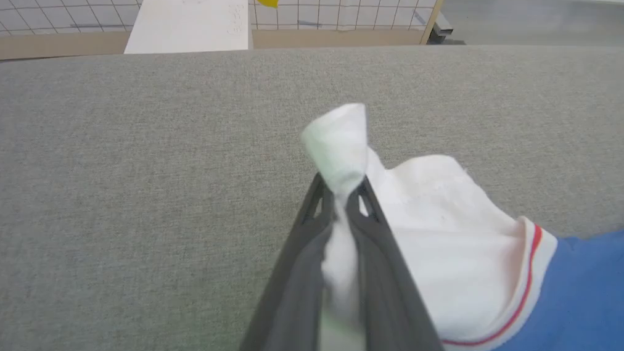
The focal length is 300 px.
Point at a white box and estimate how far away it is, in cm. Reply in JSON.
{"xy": [188, 26], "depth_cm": 59.1}
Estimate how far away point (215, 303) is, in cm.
12.7
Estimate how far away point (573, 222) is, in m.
0.166
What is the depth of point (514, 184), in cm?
17.8
